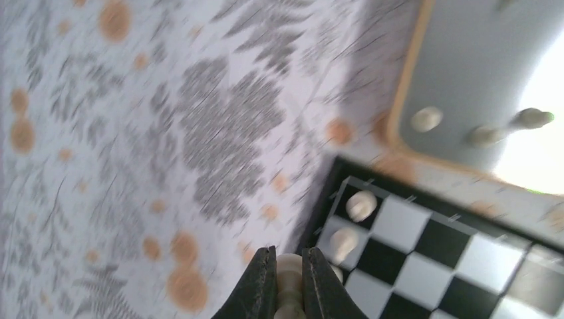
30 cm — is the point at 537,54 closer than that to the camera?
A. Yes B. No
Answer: A
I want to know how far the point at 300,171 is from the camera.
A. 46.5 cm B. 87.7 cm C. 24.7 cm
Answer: C
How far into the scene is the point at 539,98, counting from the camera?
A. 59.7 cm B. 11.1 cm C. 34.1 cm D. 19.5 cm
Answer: D
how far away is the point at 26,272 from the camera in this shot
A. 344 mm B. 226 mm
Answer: A
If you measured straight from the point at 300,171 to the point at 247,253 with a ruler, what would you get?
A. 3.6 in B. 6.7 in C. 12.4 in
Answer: A
